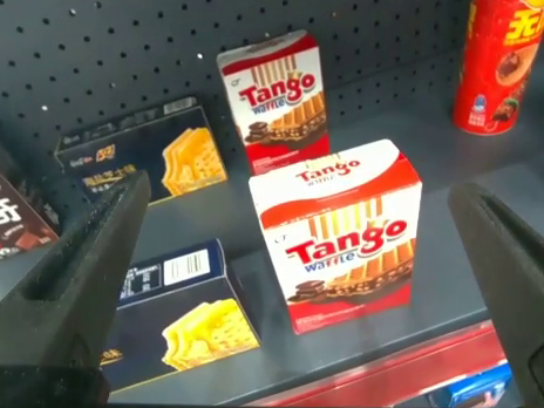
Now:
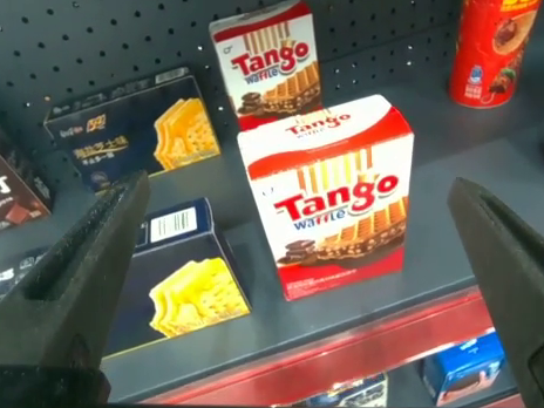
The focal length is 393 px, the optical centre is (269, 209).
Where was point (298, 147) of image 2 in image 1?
[309, 195]
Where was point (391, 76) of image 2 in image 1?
[395, 101]
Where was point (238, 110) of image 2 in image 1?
[245, 139]
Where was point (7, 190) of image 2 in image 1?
[18, 218]
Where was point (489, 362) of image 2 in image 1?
[494, 383]
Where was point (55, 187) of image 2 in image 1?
[64, 212]
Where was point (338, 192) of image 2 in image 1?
[348, 237]
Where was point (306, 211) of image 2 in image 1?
[317, 255]
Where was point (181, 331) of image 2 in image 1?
[191, 364]
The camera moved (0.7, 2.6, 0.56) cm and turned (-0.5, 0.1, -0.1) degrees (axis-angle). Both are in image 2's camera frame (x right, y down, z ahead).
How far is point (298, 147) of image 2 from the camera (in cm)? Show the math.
Same point in image 1: (309, 195)
Lens distortion: small
Without the rotation = (309, 195) rotated by (0.5, -0.1, 0.1) degrees = (308, 192)
Disparity in y = 192 - 147 = 45 px
Pixels from centre = 192 - 209 = -17 px
Depth = (focal length * move down - pixels from centre * move ahead) / disparity = (393 * 2.6 - (-17) * 0.56) / 45 = (1021.8 - (-9.52)) / 45 = 1031.32 / 45 = 22.9 cm
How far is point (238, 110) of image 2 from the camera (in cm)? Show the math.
Same point in image 1: (245, 139)
Lens distortion: small
Without the rotation = (245, 139) rotated by (0.5, -0.1, 0.1) degrees = (244, 135)
Disparity in y = 135 - 110 = 25 px
Pixels from centre = 135 - 209 = -74 px
Depth = (focal length * move down - pixels from centre * move ahead) / disparity = (393 * 2.6 - (-74) * 0.56) / 25 = (1021.8 - (-41.44)) / 25 = 1063.24 / 25 = 42.5 cm
